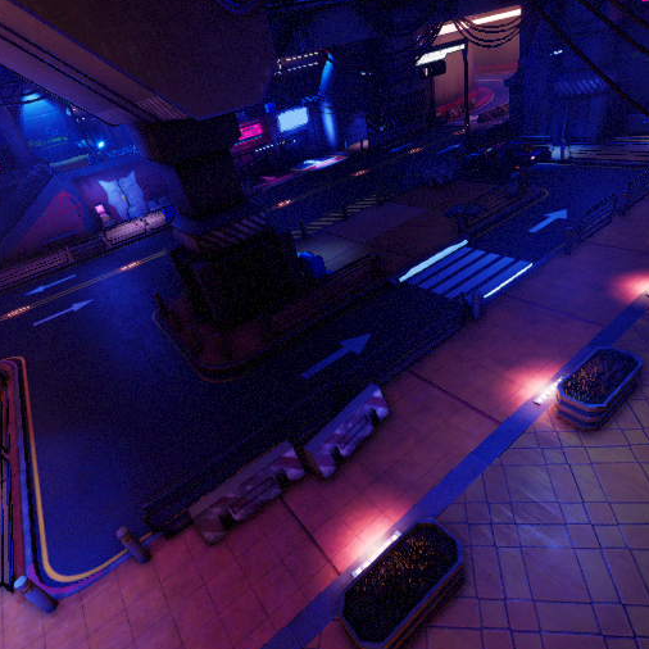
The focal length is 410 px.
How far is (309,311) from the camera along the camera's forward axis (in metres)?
16.2

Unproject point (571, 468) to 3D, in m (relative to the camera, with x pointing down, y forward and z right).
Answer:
(3.02, 8.27, 5.17)

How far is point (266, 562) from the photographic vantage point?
8204 millimetres

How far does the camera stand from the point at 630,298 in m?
12.4

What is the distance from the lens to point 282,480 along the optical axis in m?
9.55

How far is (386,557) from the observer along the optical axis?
6993 mm

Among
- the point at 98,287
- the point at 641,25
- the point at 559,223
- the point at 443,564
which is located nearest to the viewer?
the point at 641,25

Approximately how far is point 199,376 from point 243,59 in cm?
958

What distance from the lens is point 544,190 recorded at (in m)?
21.8

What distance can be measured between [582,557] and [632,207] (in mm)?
16768

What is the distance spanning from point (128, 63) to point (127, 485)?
32.6ft

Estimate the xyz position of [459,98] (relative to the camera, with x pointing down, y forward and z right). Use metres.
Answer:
(-25.99, 46.78, 15.67)

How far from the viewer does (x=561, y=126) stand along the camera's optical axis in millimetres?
27201

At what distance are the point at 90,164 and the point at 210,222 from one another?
934 inches

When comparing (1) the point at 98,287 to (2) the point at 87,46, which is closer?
(2) the point at 87,46

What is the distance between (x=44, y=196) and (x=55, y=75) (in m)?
23.3

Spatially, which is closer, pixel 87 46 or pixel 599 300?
pixel 87 46

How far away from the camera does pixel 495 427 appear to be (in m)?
9.57

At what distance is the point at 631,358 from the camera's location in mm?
9316

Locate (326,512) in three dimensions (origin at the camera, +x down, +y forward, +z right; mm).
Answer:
(4055, 8800, 63)

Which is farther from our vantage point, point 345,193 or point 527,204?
point 345,193

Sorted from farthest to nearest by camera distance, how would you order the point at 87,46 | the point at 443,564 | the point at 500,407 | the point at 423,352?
the point at 423,352, the point at 500,407, the point at 87,46, the point at 443,564

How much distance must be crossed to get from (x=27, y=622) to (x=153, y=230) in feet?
88.9
